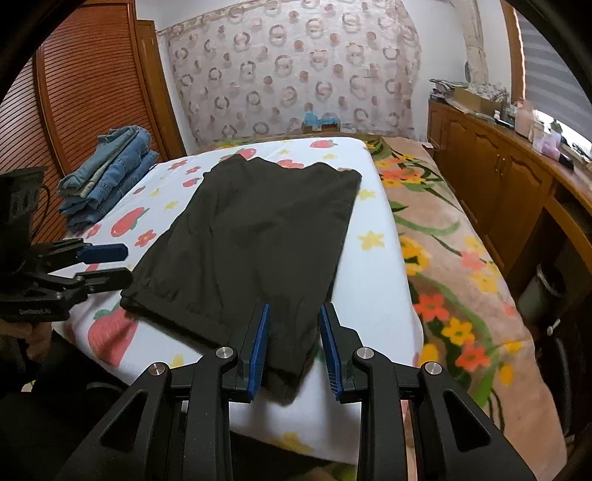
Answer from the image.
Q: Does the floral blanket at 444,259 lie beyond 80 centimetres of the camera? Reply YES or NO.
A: NO.
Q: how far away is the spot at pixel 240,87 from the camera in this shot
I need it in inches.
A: 67.2
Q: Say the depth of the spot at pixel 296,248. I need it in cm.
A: 20.2
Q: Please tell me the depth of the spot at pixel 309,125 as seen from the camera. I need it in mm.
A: 1802
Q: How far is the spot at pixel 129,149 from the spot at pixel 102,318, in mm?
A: 429
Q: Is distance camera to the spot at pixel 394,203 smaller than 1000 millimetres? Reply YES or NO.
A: YES.
